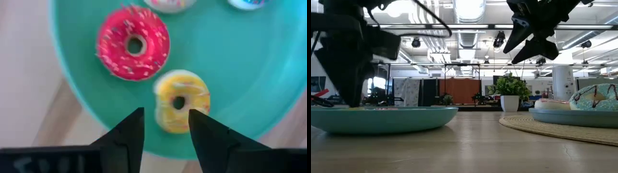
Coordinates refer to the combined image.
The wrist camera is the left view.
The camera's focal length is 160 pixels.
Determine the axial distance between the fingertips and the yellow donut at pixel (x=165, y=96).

1.7 cm from the fingertips.

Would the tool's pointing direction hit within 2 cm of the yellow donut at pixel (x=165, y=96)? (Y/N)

Y.

